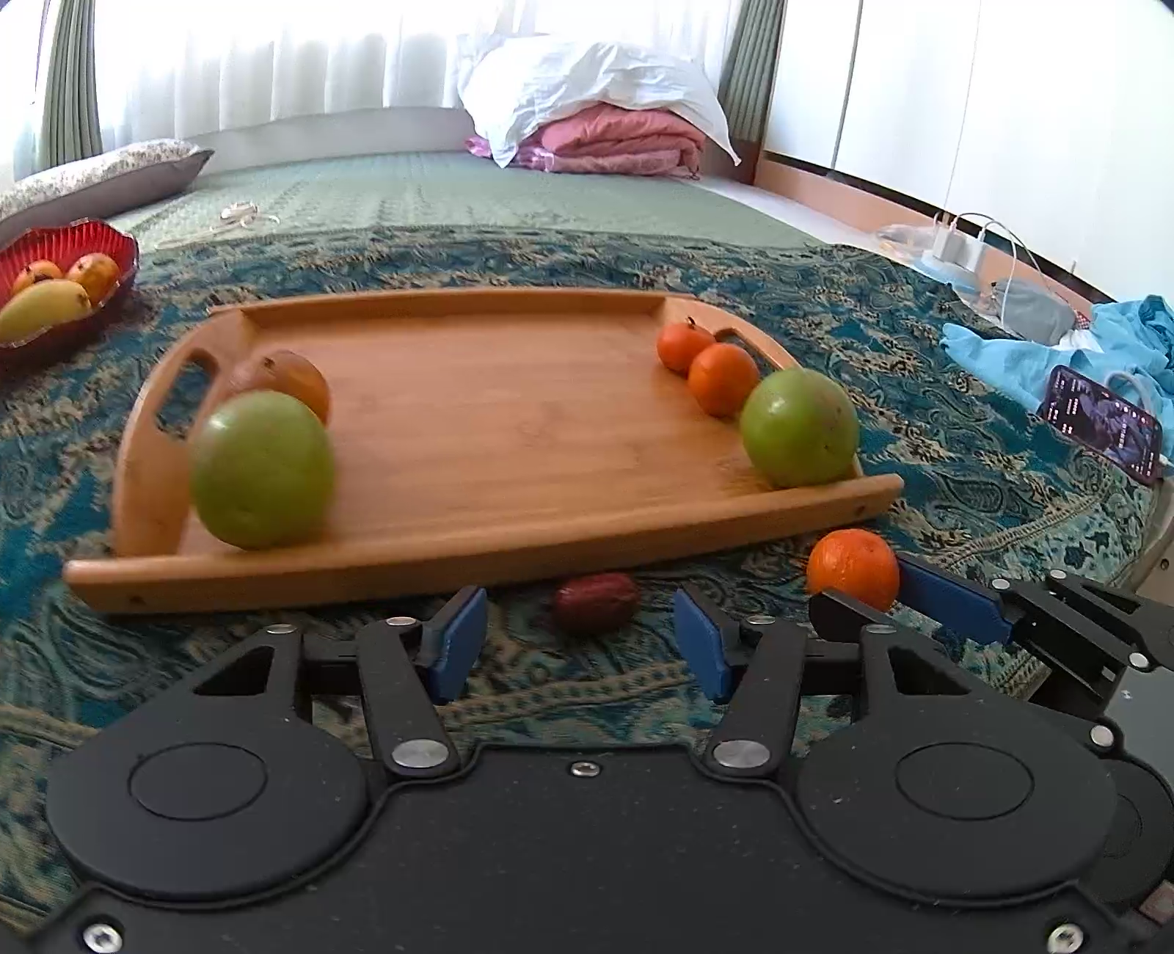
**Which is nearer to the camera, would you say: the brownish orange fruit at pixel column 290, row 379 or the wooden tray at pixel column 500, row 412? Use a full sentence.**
Between the brownish orange fruit at pixel column 290, row 379 and the wooden tray at pixel column 500, row 412, the one more in the foreground is the brownish orange fruit.

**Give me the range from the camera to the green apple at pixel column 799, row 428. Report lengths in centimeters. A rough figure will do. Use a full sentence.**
The camera is separated from the green apple at pixel column 799, row 428 by 23 cm.

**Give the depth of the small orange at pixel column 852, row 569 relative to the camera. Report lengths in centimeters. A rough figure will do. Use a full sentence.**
The small orange at pixel column 852, row 569 lies at roughly 17 cm from the camera.

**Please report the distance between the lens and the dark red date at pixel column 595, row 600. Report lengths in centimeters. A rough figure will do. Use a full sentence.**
The distance between the lens and the dark red date at pixel column 595, row 600 is 18 cm.

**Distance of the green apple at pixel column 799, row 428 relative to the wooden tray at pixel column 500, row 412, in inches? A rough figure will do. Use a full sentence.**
From the wooden tray at pixel column 500, row 412 to the green apple at pixel column 799, row 428 it is 6 in.

